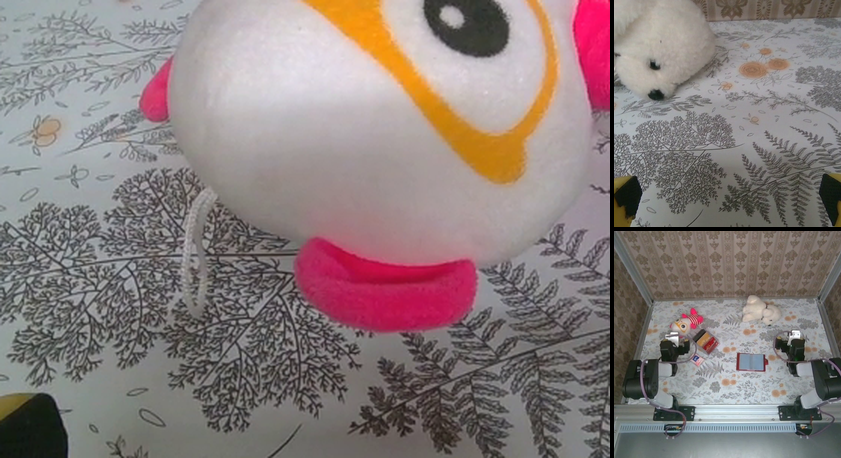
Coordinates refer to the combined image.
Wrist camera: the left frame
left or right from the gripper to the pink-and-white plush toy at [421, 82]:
right
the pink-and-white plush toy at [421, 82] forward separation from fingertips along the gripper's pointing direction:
5 centimeters
